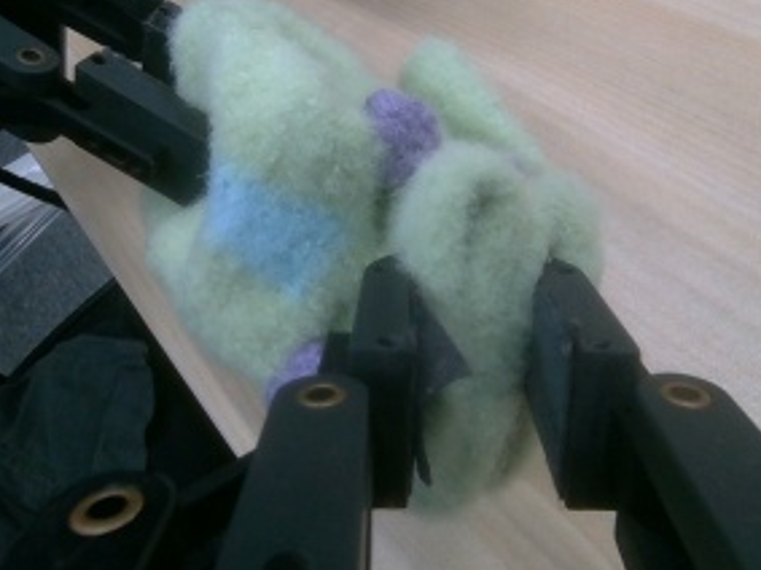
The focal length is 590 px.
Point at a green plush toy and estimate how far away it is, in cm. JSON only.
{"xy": [364, 173], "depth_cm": 8.9}
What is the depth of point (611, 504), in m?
0.077
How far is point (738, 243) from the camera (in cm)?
14.6
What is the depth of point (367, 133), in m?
0.088
